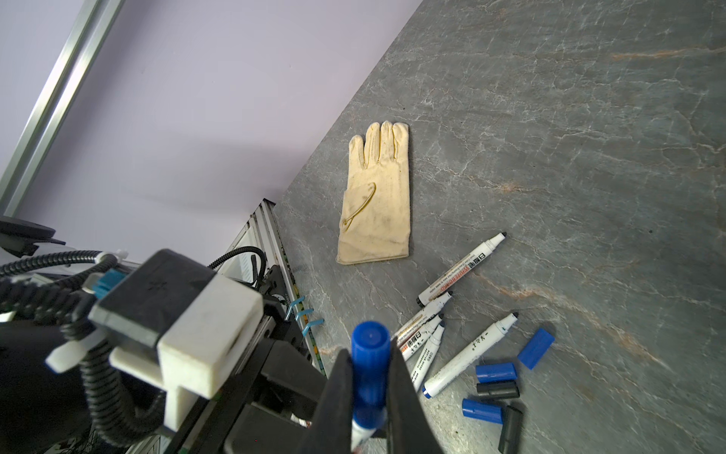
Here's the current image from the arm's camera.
Which side of the black cap at <512, 415>, left or right from the camera's view, can a gripper come in from sideways with no risk of bumping the blue pen cap at <371, 336>?
right
A curtain is raised over the photo from its bottom edge. Which of the blue pen cap at <371, 336> or the black cap at <512, 415> gets covered first?
the black cap
Would the black cap at <512, 415> lead if the black cap at <512, 415> and the blue pen cap at <371, 336> got reeled in toward the camera together?
no
Tallying items from right to left across the image, does the blue pen cap at <371, 336> get tallied before the black cap at <512, 415>?
no
A shout from the camera bounces off each object. Which of the black cap at <512, 415> or the cream glove at <376, 205> sends its echo back slower?
the cream glove
